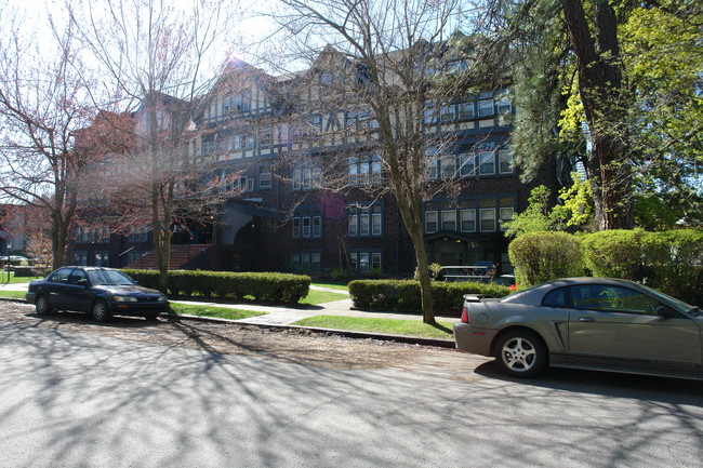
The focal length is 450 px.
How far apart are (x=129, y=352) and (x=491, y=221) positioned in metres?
20.7

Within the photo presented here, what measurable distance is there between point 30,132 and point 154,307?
9025mm

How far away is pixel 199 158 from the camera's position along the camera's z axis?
52.6ft

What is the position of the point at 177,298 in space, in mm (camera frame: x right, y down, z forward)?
(-6595, 2466, 17109)

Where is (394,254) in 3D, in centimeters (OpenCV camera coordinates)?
(260, 125, 2742)

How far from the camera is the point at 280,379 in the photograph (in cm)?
602

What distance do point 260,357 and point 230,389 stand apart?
7.02ft

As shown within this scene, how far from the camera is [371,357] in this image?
311 inches

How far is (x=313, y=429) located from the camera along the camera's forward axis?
4199 millimetres

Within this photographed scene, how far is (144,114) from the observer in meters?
15.8

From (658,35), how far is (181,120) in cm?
1370

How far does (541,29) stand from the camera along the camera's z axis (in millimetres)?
12172

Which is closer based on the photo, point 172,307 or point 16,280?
point 172,307

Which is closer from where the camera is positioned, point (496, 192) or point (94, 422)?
point (94, 422)

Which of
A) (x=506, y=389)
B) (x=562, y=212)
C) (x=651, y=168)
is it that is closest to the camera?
(x=506, y=389)

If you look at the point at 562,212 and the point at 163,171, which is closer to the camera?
the point at 163,171

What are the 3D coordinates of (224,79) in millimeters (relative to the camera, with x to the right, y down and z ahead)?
(-4092, -4980, 14500)

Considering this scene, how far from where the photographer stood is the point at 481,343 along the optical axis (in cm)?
671

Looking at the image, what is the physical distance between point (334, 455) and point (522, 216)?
19117 mm

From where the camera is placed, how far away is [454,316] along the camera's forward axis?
1266 cm

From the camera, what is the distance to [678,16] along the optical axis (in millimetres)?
9297

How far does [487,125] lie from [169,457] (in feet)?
76.6

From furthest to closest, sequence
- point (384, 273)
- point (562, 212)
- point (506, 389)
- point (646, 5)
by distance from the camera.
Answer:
point (384, 273), point (562, 212), point (646, 5), point (506, 389)
